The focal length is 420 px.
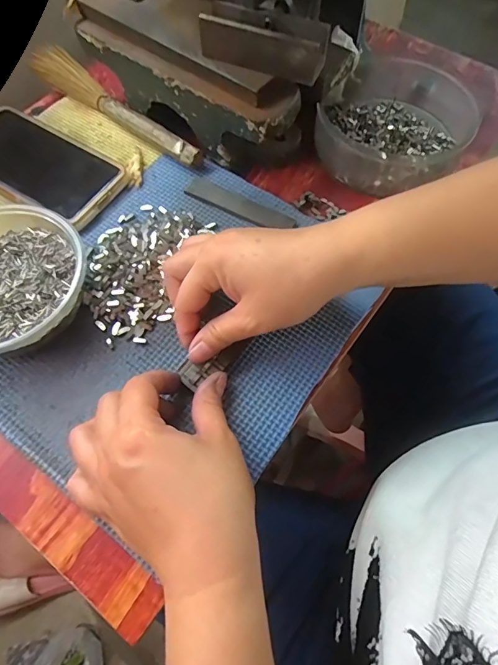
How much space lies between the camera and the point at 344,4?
38.6cm

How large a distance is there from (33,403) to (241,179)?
24.8 cm

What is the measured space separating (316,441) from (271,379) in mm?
714

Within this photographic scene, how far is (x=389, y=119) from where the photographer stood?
413 millimetres

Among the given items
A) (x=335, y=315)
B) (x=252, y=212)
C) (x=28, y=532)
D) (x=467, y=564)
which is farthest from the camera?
(x=252, y=212)

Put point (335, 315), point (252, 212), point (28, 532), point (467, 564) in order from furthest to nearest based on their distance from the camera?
point (252, 212) → point (335, 315) → point (28, 532) → point (467, 564)

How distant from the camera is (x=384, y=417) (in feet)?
1.710

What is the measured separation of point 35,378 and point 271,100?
272 millimetres

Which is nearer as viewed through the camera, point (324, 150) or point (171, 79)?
point (171, 79)

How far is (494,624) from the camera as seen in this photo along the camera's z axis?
15.8 centimetres

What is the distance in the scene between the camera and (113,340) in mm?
307

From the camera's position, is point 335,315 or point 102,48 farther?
point 102,48

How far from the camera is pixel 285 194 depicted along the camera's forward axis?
0.382m

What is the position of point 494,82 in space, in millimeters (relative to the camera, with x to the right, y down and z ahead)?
(259, -263, 448)

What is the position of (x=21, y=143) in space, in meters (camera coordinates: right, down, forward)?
(-0.203, -0.169, 0.379)

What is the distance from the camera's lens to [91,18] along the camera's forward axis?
368mm

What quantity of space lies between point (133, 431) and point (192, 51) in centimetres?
29.1

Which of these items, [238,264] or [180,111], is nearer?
[238,264]

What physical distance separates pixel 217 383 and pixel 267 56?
0.236 meters

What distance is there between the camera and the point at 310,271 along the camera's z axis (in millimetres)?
237

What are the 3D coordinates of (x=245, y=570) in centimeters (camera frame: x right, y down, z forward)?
(-0.2, 11.3, 20.2)

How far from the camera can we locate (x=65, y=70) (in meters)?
0.422

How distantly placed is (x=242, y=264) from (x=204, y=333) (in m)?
0.059
